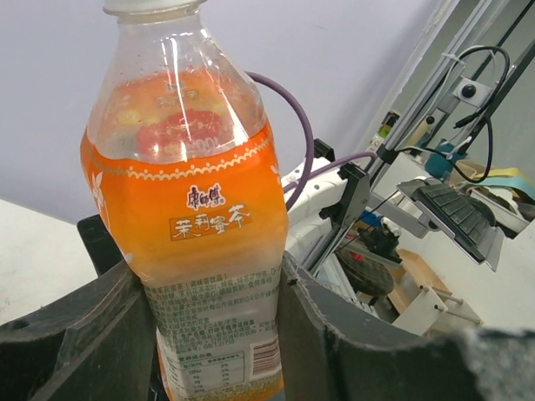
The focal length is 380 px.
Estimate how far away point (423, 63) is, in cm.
84.5
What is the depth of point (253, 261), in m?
0.120
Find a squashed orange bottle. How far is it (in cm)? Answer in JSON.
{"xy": [180, 157], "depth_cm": 10.2}
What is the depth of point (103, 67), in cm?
68.2
